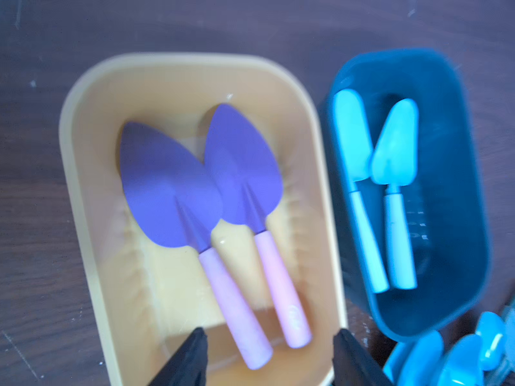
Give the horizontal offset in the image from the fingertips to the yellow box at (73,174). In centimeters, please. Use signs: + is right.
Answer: -10.9
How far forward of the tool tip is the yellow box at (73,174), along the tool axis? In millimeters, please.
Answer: 53
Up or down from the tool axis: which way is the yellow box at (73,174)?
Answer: up
